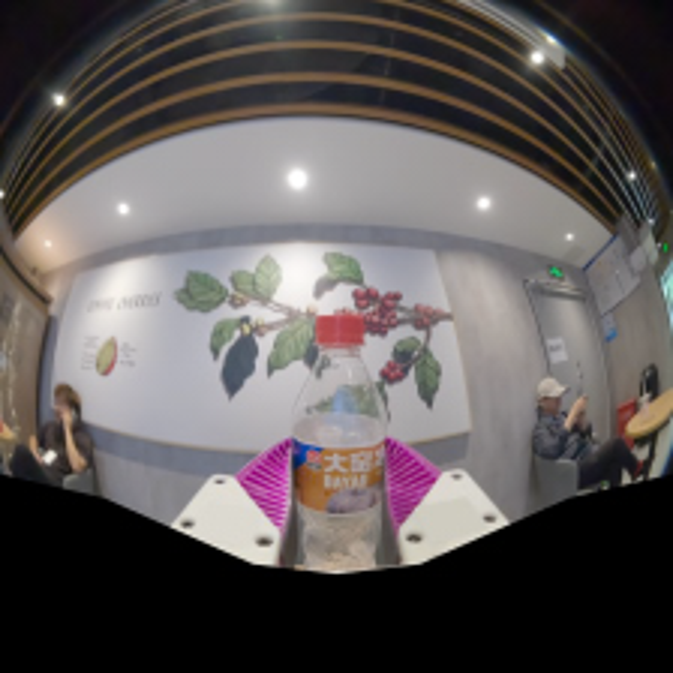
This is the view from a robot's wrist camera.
<question>I want to know how far the point at (422, 362) is from the camera. [cm] Roughly is fine.</question>
<answer>139 centimeters</answer>
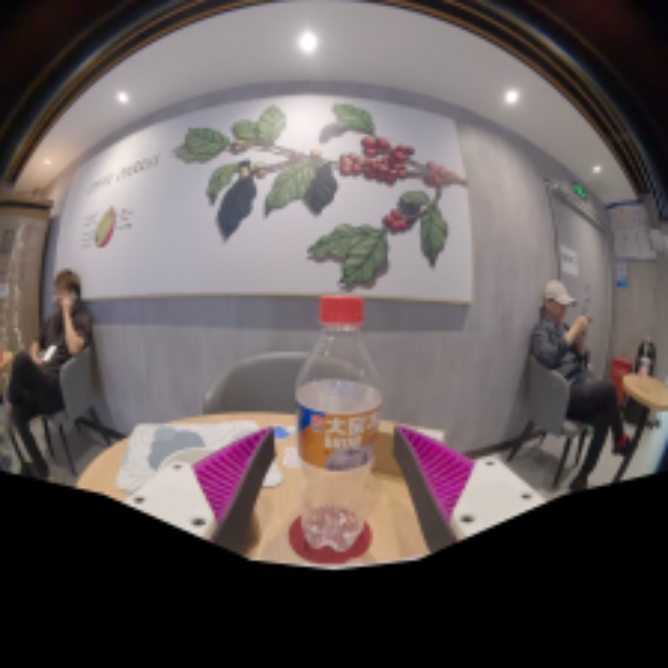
<question>I want to know how far the point at (186, 243) is from the camera. [cm] Roughly is fine.</question>
<answer>111 centimeters</answer>
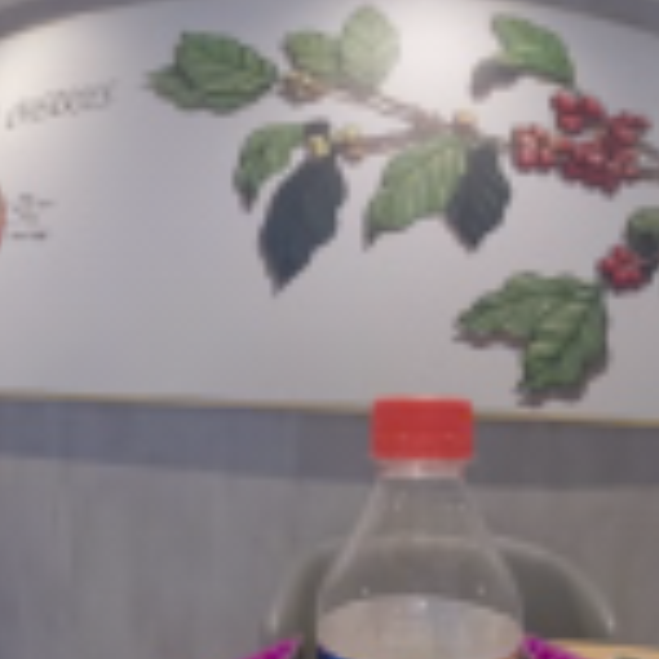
<question>I want to know how far the point at (216, 636) is from the camera. [cm] Roughly is fine.</question>
<answer>126 centimeters</answer>
